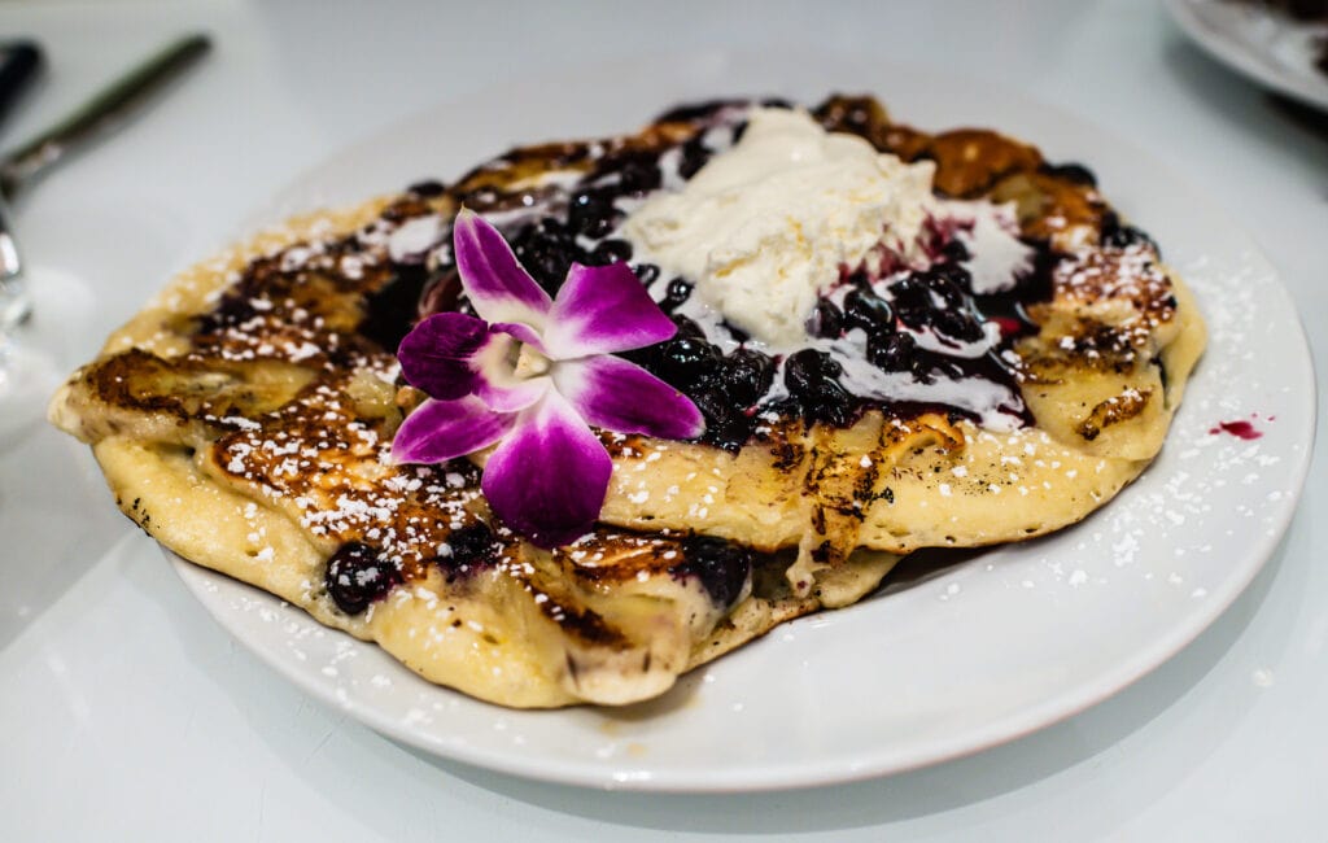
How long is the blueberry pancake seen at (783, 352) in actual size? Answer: ~22.6 cm
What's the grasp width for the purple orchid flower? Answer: ~6.8 cm
